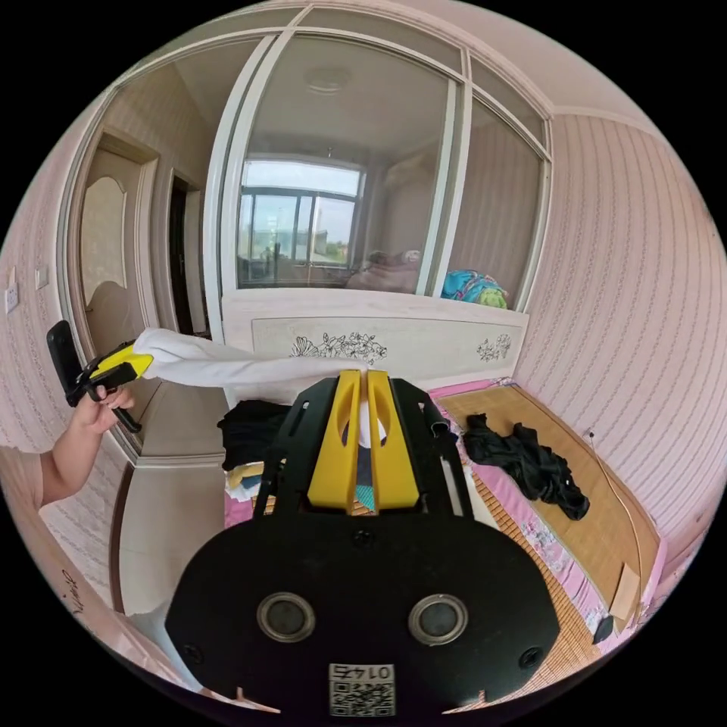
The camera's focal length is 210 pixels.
The spot at 269,431 is how far from the camera? Use a full sentence. -> The spot at 269,431 sits 0.505 metres from the camera.
